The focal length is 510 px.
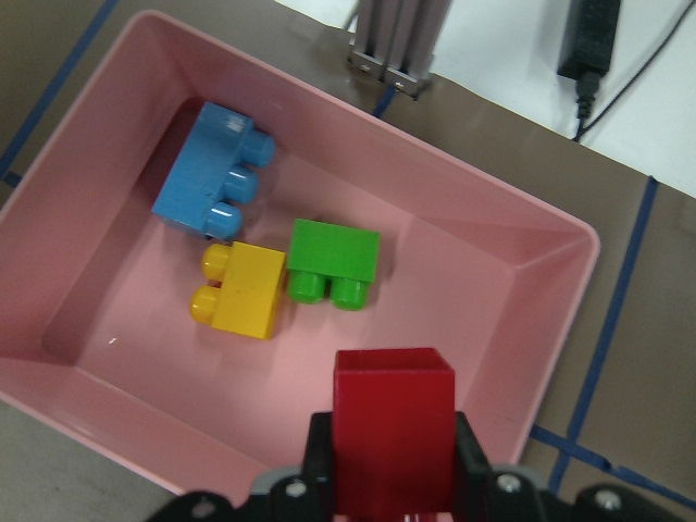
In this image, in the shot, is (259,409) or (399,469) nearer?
(399,469)

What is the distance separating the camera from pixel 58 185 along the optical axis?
31.5 centimetres

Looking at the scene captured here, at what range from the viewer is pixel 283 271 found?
36.7 centimetres

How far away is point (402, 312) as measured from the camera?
394mm

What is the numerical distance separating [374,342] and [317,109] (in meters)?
0.176

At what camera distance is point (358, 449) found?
13.3cm

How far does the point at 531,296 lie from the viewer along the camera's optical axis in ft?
1.180

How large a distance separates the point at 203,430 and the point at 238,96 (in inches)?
9.59

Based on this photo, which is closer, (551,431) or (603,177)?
(551,431)

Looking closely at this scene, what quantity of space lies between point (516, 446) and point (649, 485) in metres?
0.184

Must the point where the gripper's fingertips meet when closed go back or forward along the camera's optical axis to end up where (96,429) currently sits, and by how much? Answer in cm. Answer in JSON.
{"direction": "forward", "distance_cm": 12.5}

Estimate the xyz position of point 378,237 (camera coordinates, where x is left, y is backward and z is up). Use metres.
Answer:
(-0.021, -0.370, 0.017)

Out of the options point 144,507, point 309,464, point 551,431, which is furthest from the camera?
point 551,431

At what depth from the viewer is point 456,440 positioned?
13.7 centimetres

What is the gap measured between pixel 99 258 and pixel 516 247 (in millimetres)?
314

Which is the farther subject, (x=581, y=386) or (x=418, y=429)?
(x=581, y=386)

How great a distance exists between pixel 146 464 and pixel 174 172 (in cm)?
19.9

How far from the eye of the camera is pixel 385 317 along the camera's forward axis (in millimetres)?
393

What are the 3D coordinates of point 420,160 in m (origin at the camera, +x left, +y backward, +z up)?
(-0.046, -0.330, 0.066)

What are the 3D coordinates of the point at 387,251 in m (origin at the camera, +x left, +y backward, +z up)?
(-0.030, -0.403, 0.007)

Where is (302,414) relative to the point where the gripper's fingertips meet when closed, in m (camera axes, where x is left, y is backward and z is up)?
(0.047, -0.214, -0.056)

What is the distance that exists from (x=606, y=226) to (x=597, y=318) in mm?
77

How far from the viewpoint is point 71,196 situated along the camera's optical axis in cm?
33.2

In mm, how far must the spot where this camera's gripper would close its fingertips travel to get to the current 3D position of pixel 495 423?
184

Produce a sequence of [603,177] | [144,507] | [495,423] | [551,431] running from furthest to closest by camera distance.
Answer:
[603,177]
[551,431]
[144,507]
[495,423]

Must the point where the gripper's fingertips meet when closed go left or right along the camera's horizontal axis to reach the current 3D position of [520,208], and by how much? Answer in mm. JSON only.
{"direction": "right", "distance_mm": 97}

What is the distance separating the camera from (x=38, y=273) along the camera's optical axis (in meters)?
0.336
